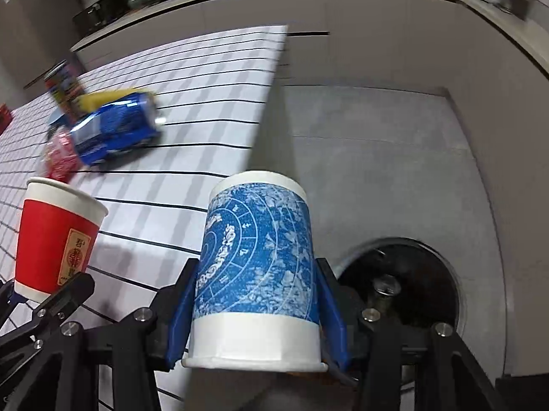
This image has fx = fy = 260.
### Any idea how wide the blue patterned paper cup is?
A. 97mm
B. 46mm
B.

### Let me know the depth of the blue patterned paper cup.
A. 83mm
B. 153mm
A.

